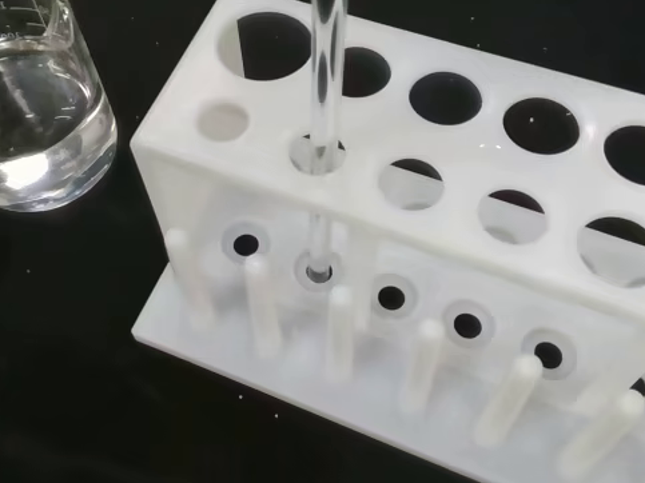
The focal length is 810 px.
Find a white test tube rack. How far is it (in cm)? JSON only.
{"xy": [478, 247], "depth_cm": 21.5}
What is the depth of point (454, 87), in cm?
25.2
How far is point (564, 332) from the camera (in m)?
0.289
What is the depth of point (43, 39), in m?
0.259
